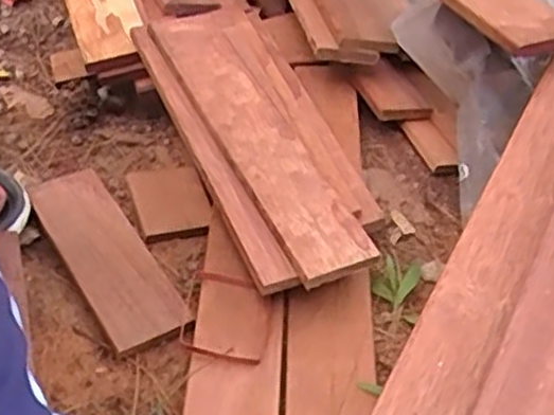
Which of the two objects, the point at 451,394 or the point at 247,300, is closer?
the point at 451,394

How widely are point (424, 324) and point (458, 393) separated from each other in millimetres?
50

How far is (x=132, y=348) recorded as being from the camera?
1.819 ft

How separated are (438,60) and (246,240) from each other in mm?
258

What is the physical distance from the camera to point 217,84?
0.656m

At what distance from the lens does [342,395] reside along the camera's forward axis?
20.89 inches

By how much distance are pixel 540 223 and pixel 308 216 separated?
0.554 ft

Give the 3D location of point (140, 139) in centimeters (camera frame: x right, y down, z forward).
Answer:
(-13.3, -6.7, 72.6)

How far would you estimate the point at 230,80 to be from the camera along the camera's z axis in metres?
0.666

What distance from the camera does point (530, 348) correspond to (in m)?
0.427

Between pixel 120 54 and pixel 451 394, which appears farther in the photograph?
pixel 120 54

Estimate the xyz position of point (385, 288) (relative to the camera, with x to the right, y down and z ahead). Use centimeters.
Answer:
(8.9, 6.6, 61.1)

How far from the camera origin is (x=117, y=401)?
526mm

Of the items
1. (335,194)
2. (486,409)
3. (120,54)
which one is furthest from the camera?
(120,54)

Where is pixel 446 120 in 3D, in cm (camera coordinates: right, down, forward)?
(17.0, -8.8, 74.8)

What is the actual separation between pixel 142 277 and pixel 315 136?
205 mm

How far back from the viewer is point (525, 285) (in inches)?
18.03

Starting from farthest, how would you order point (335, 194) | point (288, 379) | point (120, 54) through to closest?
point (120, 54), point (335, 194), point (288, 379)

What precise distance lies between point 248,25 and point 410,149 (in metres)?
0.210

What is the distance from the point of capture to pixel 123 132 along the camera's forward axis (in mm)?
728

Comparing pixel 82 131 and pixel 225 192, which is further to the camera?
pixel 82 131

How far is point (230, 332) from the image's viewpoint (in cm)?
56.1

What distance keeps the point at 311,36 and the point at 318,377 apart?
35.2cm
